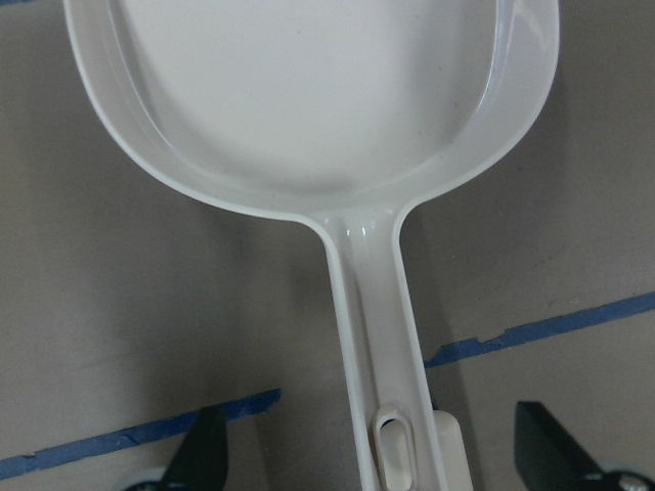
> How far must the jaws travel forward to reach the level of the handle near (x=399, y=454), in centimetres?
1.4
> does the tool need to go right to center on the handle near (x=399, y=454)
Yes.
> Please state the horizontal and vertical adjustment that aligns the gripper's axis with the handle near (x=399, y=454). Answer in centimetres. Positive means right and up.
(1.3, -2.1)
